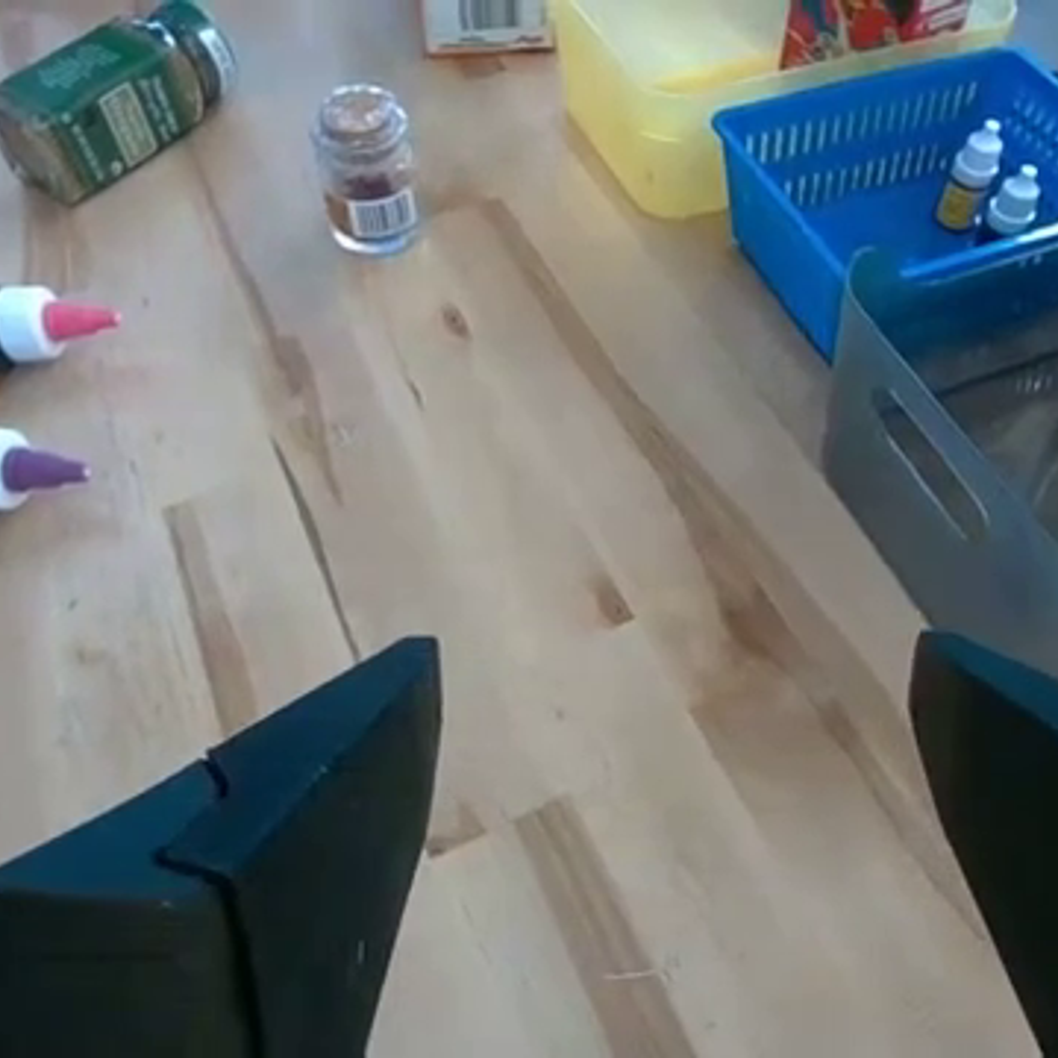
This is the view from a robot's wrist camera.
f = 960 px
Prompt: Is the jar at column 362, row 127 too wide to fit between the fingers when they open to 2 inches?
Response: No

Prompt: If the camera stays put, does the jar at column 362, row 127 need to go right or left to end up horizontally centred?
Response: Right

